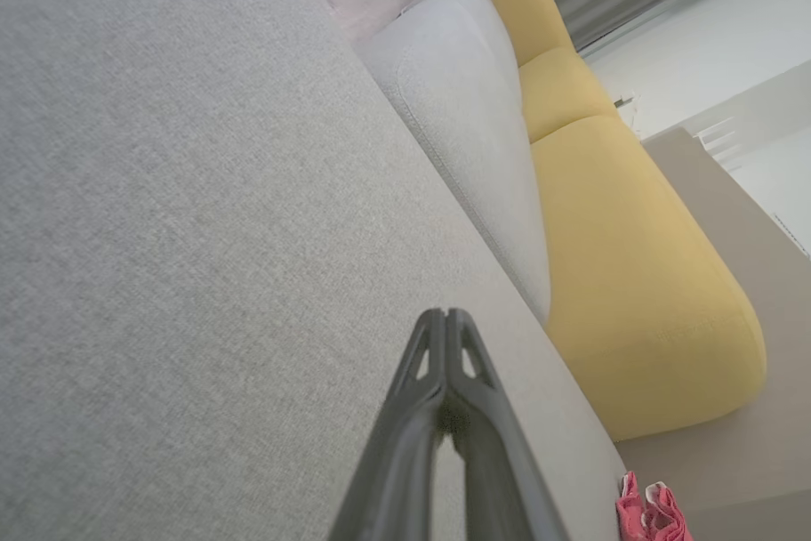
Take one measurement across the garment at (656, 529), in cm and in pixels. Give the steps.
Physical size ≈ 7.4 cm
Edge pixels: (620, 534), (686, 526)
Size in the image = √((686 - 620)² + (534 - 526)²) = 66 px
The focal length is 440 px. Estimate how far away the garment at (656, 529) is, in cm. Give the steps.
Distance = focal length × physical size / size in the image = 440 × 7.4 / 66 = 49.3 cm
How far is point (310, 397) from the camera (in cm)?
20.2
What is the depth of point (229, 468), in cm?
16.3
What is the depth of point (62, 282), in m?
0.136
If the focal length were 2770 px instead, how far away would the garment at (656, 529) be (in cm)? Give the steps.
Distance = focal length × physical size / size in the image = 2770 × 7.4 / 66 = 310.6 cm
